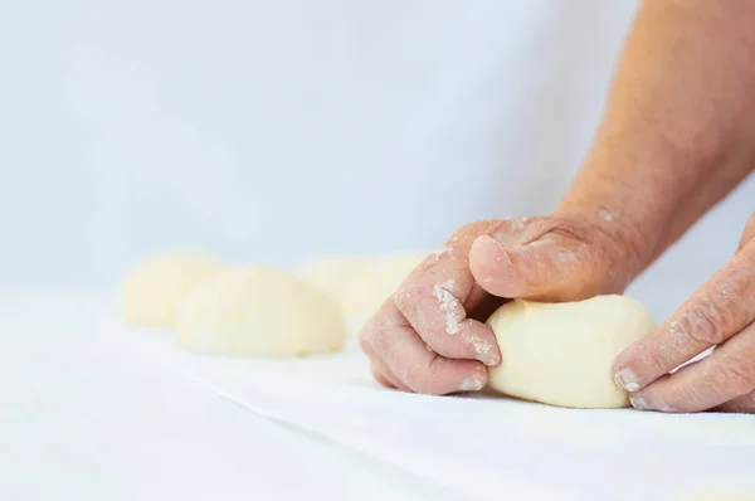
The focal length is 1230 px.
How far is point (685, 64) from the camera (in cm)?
69.1
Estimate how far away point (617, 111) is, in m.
0.696
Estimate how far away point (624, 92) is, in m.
0.701
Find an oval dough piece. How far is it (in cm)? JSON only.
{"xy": [259, 316], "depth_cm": 70.9}
